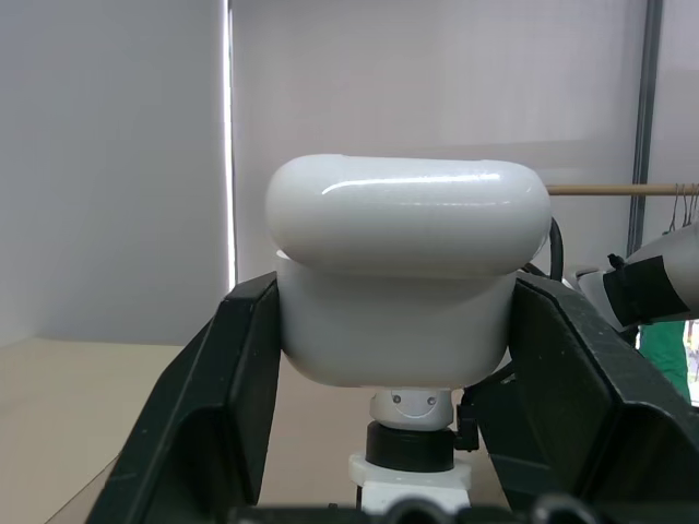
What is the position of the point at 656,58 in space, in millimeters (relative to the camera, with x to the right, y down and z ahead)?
(674, -452, 935)

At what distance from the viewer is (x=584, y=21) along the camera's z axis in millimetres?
958

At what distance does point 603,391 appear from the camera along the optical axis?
6.0 centimetres

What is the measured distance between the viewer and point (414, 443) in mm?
292

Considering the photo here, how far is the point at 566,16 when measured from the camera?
37.88 inches

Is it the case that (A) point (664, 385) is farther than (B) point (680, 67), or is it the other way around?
(B) point (680, 67)

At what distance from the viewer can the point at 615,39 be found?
0.954 meters

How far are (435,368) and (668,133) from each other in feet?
3.751

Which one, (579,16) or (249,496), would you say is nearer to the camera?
(249,496)

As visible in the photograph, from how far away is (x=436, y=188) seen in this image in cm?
7.3

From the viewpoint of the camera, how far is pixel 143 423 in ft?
0.200

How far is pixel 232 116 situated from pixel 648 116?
1.021 meters

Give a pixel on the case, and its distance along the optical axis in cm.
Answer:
[407,273], 7.7 cm

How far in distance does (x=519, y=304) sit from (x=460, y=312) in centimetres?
1.4

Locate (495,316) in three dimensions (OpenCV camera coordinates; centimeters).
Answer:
(2.9, 1.1, 8.7)

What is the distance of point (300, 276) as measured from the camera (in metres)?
0.085

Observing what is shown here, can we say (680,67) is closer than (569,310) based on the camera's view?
No
